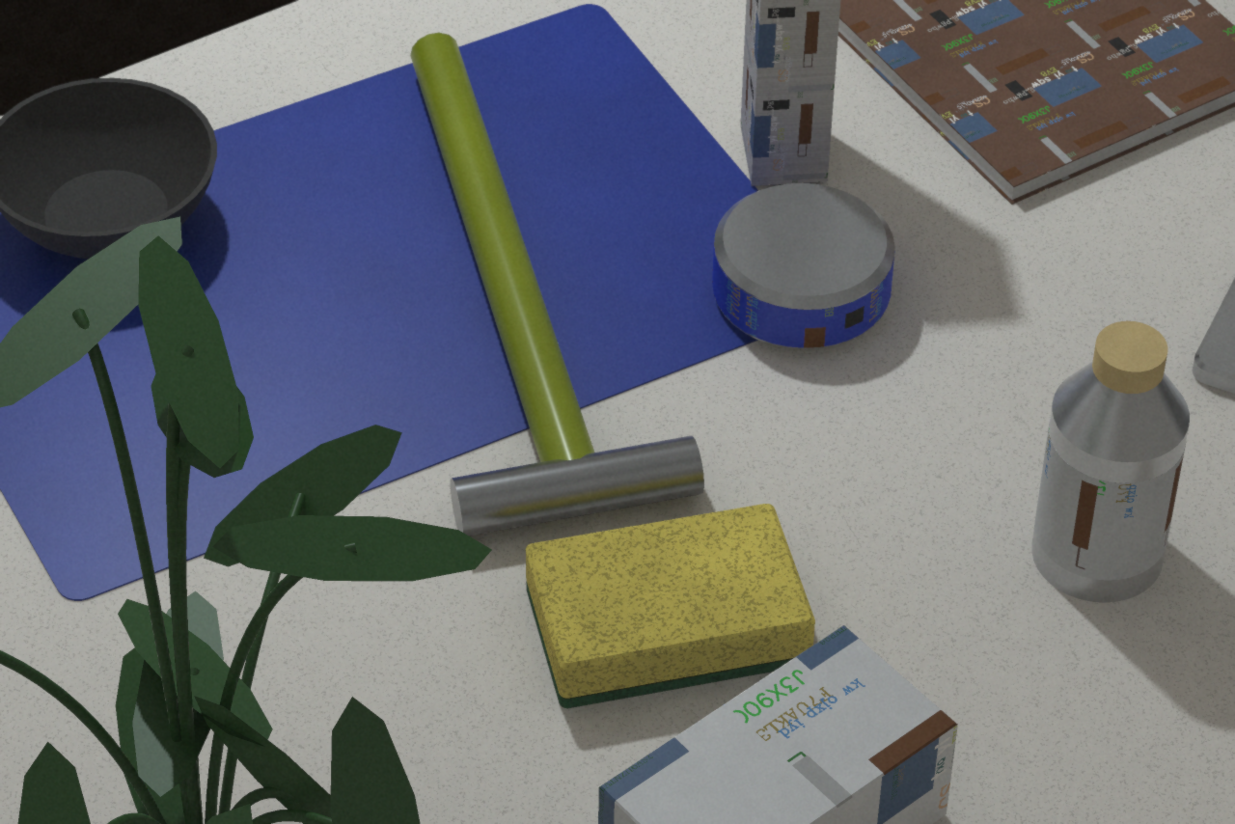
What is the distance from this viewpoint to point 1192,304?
64.26 inches

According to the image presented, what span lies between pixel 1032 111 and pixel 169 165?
16.85 inches

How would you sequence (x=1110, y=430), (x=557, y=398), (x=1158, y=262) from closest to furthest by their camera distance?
1. (x=1110, y=430)
2. (x=557, y=398)
3. (x=1158, y=262)

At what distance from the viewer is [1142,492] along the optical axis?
1.453 meters

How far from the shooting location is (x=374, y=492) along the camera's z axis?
1544mm

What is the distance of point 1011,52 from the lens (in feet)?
5.708

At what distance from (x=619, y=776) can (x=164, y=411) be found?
0.345 meters

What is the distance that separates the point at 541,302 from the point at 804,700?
0.293 m

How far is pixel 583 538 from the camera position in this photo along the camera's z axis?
1487mm

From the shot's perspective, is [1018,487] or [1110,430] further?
[1018,487]

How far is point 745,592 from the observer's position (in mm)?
1466

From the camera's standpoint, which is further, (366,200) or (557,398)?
(366,200)

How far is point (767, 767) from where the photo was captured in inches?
53.58

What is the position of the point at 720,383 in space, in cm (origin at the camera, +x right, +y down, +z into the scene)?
(4.8, -1.3, 159.3)

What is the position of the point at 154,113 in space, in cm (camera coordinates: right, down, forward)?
(-22.6, -14.6, 167.5)

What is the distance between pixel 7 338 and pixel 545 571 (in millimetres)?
453

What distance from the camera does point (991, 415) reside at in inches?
62.23
